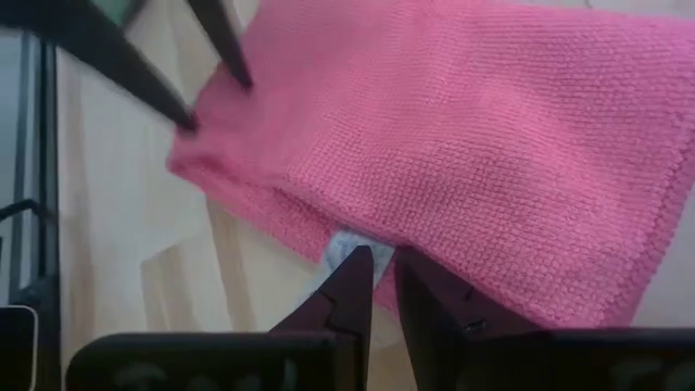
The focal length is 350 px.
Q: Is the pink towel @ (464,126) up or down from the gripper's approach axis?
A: up
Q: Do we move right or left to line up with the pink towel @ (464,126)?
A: right
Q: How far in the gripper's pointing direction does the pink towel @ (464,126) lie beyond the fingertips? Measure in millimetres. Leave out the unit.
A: 7
